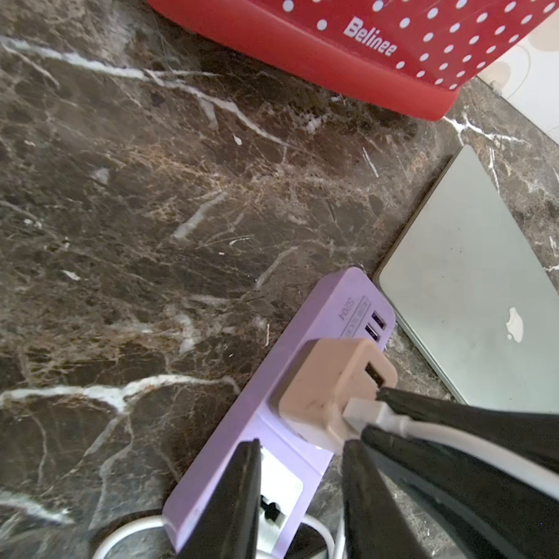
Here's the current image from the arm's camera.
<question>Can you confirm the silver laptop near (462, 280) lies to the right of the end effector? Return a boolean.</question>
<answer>true</answer>
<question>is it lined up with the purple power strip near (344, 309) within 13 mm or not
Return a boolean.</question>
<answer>false</answer>
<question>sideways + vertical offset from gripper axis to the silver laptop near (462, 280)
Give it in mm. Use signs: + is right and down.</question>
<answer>[148, 40]</answer>
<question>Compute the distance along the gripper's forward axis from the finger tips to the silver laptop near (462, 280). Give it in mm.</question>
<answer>189</answer>
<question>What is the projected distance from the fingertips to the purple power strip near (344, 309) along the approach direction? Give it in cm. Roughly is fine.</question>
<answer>10</answer>
